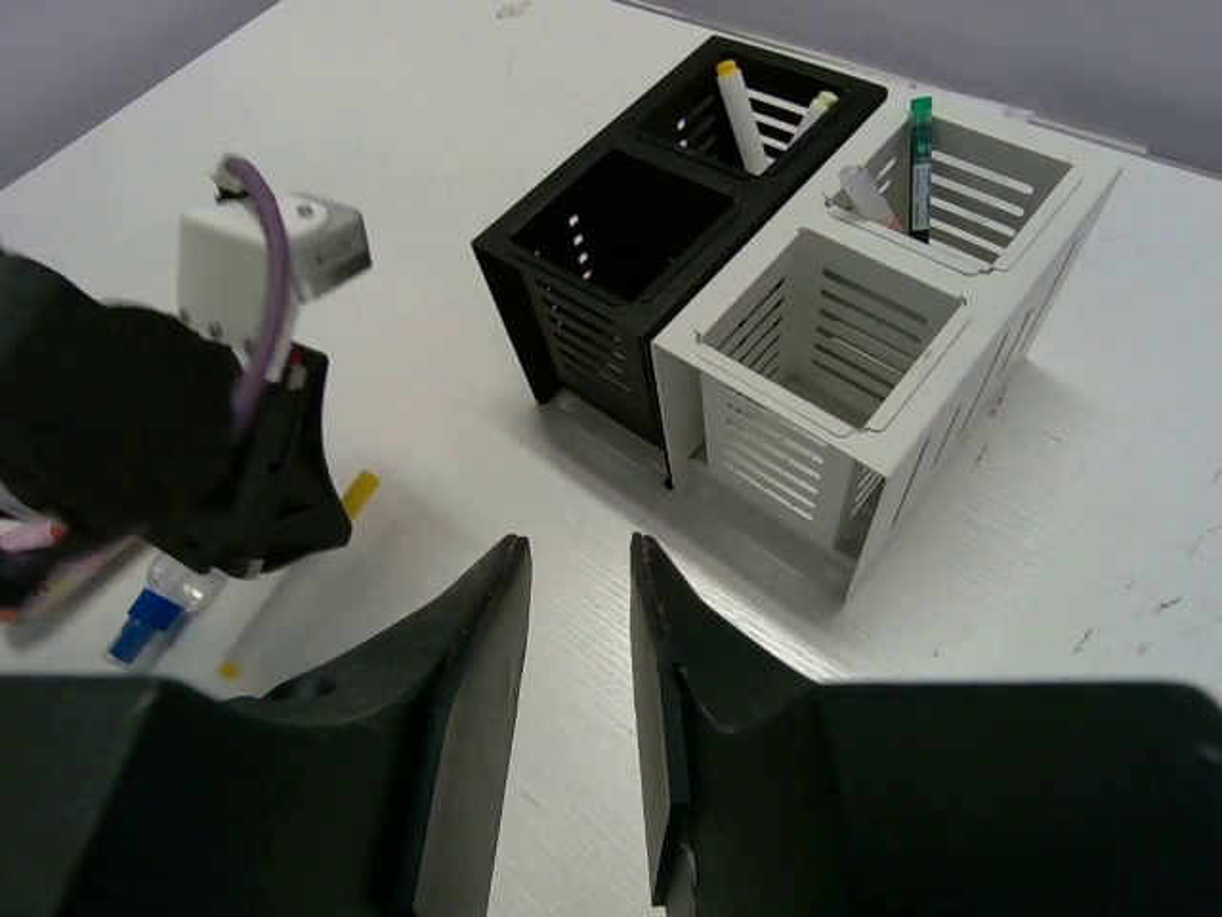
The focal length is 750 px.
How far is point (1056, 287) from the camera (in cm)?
35.9
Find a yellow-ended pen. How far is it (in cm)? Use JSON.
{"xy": [363, 488], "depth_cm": 43.3}
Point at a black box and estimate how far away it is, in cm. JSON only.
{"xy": [596, 258], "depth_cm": 40.4}
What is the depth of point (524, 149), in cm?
59.0
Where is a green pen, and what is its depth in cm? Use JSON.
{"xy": [923, 106], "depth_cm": 33.9}
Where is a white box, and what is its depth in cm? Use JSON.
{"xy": [833, 363], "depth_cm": 37.7}
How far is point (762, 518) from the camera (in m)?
0.395
